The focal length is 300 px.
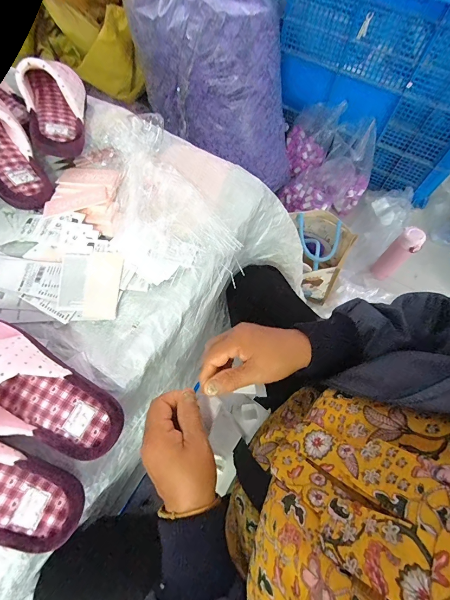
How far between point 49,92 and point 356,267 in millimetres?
907

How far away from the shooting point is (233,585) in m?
0.28

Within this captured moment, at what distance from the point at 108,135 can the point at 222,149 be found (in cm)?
47.8

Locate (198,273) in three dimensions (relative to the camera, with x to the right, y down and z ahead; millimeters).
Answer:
(-37, -37, 431)

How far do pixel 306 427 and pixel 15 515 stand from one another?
12.13 inches

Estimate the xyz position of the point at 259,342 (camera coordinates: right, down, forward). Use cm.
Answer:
(3.8, 4.7, 33.2)

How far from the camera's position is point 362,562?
16.5 centimetres

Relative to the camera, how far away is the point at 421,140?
928 millimetres

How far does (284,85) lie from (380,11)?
0.953 feet

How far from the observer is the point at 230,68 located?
30.76 inches

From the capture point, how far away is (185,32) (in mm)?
729

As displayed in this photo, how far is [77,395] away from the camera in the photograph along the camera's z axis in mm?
350

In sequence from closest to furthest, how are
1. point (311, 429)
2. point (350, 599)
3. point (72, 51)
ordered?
point (350, 599)
point (311, 429)
point (72, 51)

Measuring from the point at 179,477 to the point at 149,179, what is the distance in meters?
0.39

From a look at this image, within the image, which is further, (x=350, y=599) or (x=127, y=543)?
(x=127, y=543)

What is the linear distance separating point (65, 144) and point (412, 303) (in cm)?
53.9

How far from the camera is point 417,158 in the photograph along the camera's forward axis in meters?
0.97

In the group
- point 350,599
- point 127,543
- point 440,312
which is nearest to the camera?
point 350,599

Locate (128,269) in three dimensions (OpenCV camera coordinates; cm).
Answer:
(-13.5, -4.2, 42.4)

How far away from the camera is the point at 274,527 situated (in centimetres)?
23.0

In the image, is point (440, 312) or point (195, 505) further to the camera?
point (440, 312)

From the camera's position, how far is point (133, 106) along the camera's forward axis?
1016 mm
